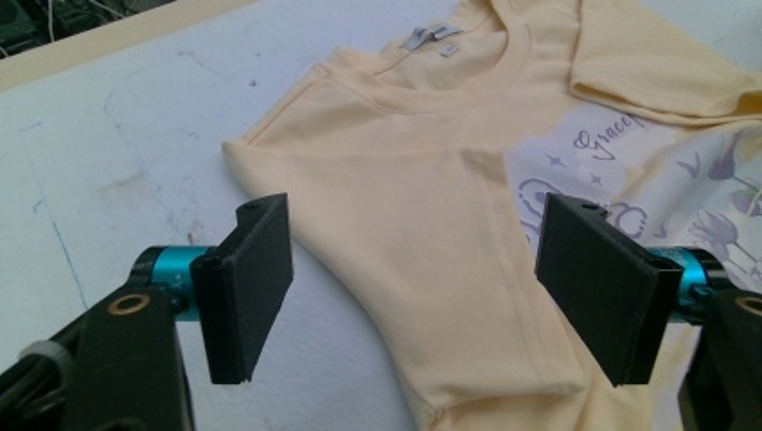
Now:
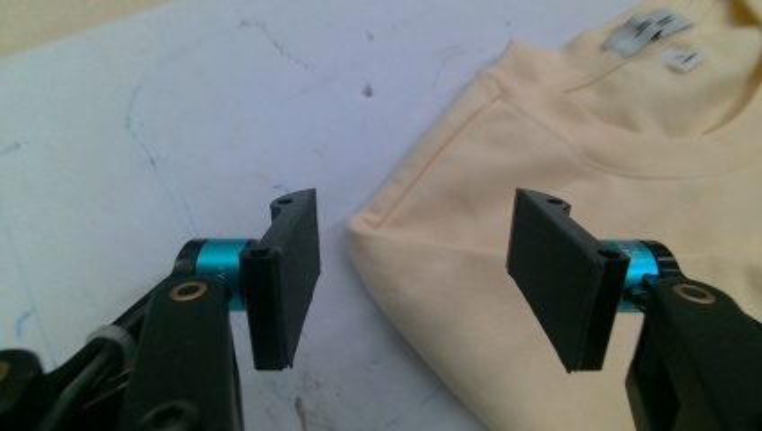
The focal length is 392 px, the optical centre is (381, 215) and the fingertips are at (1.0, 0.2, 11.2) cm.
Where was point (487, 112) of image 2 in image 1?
[317, 84]
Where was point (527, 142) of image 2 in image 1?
[338, 98]
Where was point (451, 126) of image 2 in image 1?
[294, 93]
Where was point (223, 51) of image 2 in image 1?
[167, 68]
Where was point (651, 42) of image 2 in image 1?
[430, 41]
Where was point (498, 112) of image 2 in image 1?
[323, 83]
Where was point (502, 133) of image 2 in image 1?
[323, 94]
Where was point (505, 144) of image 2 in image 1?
[325, 99]
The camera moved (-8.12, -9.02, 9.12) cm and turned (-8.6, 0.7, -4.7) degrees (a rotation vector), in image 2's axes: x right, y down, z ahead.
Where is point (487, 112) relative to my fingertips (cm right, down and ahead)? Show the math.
Match in image 1: (317, 84)
Lens distortion: small
With the camera's turn undone = (317, 84) rotated by (8.6, -0.7, 4.7) degrees = (322, 9)
Shift in x = 322 − 487 = -165 px
Pixels from centre = 322 − 381 = -59 px
Depth = (focal length × move right − pixels from centre × move ahead) ÷ shift = (392 × (-8.12) − (-59) × 9.12) ÷ (-165) = (-3183.04 − (-538.08)) ÷ (-165) = -2644.96 ÷ (-165) = 16.0 cm
Right of the camera = (x − centre x) × depth ÷ focal length = (487 − 381) × 16.0 ÷ 392 = 4.3 cm
Down from the camera = (y − centre y) × depth ÷ focal length = (112 − 215) × 16.0 ÷ 392 = -4.2 cm
Offset = (right, down, depth) − fingertips = (4.3, -4.2, 16.0) − (1.0, 0.2, 11.2) = (3.3, -4.4, 4.8) cm
Between the fingers? no
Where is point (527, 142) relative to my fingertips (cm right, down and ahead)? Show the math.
Match in image 1: (338, 98)
Lens distortion: small
With the camera's turn undone = (338, 98) rotated by (8.6, -0.7, 4.7) degrees = (343, 27)
Shift in x = 343 − 527 = -184 px
Pixels from centre = 343 − 381 = -38 px
Depth = (focal length × move right − pixels from centre × move ahead) ÷ shift = (392 × (-8.12) − (-38) × 9.12) ÷ (-184) = (-3183.04 − (-346.56)) ÷ (-184) = -2836.48 ÷ (-184) = 15.4 cm
Right of the camera = (x − centre x) × depth ÷ focal length = (527 − 381) × 15.4 ÷ 392 = 5.7 cm
Down from the camera = (y − centre y) × depth ÷ focal length = (142 − 215) × 15.4 ÷ 392 = -2.9 cm
Offset = (right, down, depth) − fingertips = (5.7, -2.9, 15.4) − (1.0, 0.2, 11.2) = (4.7, -3.1, 4.2) cm
Between the fingers? no
